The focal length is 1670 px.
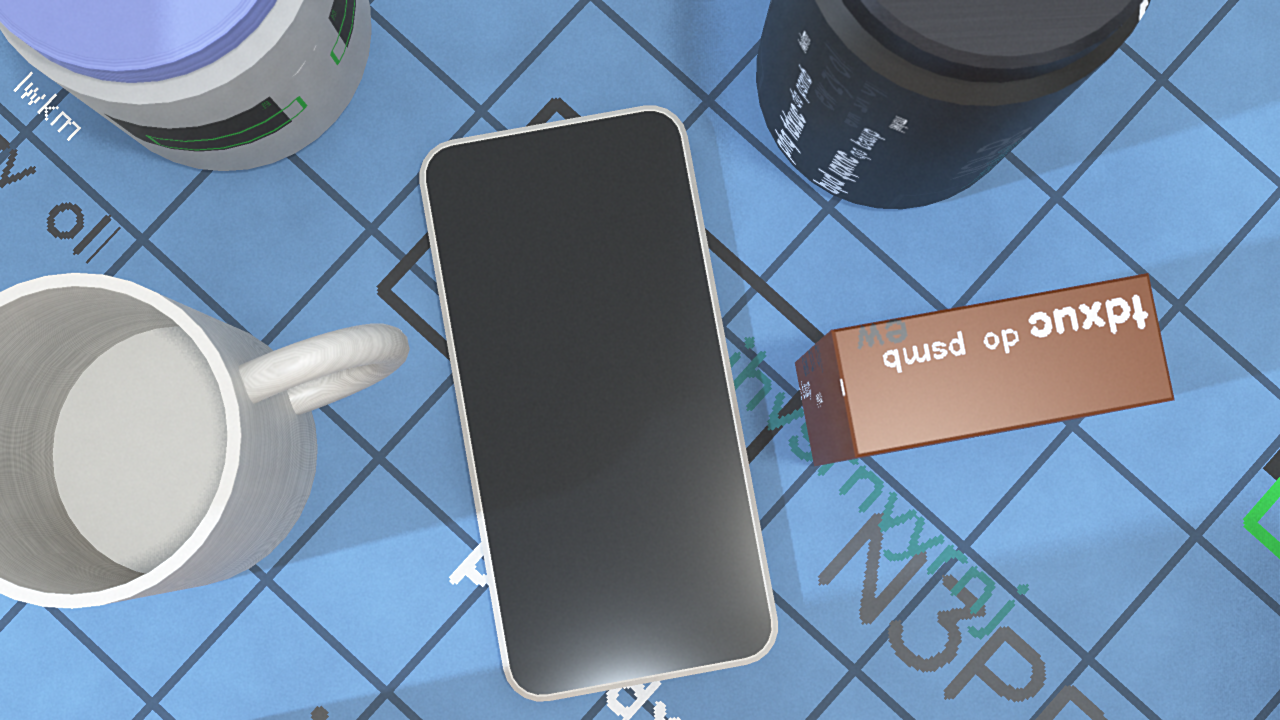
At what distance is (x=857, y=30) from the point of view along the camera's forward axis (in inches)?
13.60

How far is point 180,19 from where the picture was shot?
0.37 metres

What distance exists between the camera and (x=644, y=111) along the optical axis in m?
0.47

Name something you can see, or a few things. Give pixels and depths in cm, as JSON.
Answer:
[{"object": "phone", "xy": [597, 404], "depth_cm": 46.2}, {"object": "mug", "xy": [154, 438], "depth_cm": 46.5}]

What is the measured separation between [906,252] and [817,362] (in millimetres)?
71

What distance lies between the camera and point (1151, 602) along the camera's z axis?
18.34 inches

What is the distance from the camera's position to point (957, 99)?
0.35 m

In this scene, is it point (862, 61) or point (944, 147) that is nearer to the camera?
point (862, 61)

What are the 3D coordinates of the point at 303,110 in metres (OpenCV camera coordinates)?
(-0.089, -0.066, 0.443)

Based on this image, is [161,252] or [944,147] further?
[161,252]

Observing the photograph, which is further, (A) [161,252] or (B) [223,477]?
(A) [161,252]

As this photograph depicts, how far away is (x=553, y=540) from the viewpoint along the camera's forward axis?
1.506 ft

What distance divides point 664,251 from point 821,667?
0.406ft

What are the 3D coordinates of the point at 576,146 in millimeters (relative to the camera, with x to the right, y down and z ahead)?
(-18, -60, 468)

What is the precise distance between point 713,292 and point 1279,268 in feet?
0.53

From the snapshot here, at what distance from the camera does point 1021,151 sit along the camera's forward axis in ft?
1.56

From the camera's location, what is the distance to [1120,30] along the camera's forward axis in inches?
13.63

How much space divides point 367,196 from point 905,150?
0.530ft
